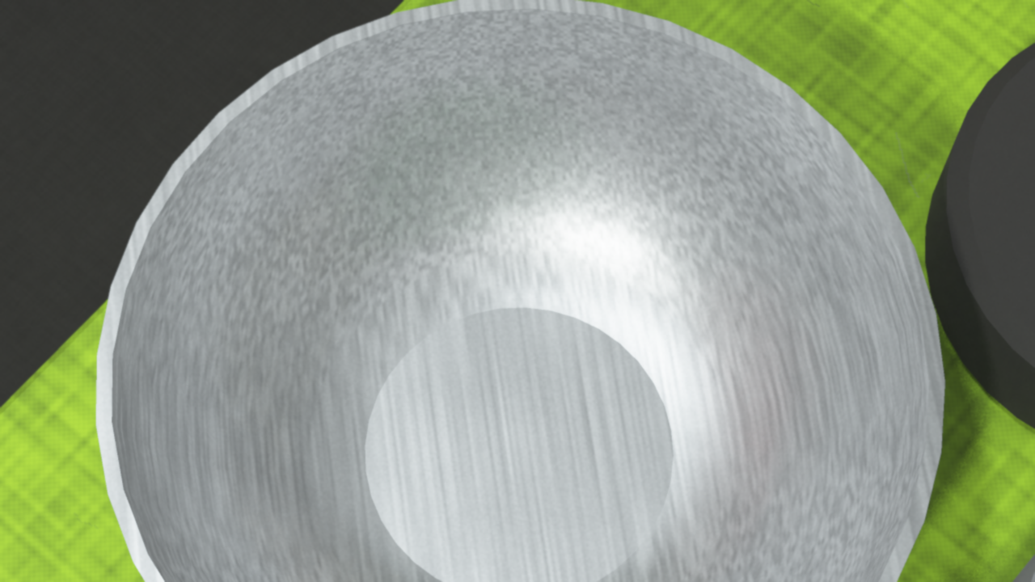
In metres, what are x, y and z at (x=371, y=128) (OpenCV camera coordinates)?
(-0.031, -0.035, 0.486)

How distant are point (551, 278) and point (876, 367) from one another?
0.08 m

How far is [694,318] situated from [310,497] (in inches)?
3.62

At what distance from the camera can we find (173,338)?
464 mm

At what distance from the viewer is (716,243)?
1.610 feet

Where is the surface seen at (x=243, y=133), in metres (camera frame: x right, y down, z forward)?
(-0.056, -0.032, 0.465)

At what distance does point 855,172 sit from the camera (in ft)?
1.50

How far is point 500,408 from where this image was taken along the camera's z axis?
0.49m

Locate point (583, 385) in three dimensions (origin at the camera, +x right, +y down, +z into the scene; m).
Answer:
(0.014, 0.021, 0.494)

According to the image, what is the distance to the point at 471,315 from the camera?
1.641ft

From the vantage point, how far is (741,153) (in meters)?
0.48

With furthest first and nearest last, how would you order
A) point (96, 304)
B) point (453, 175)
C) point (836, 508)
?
point (96, 304) > point (453, 175) > point (836, 508)

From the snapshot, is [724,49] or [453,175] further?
[453,175]

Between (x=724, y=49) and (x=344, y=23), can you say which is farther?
(x=344, y=23)

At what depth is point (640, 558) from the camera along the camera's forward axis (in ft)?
1.57

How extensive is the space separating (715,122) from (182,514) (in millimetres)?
137

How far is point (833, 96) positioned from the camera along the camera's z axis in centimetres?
52.5

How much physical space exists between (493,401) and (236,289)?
0.200 feet

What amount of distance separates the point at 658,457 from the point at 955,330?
0.07m

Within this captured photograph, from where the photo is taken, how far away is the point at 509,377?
49.5cm

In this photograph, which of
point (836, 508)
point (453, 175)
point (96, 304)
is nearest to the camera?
point (836, 508)

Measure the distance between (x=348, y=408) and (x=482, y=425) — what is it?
1.15 inches
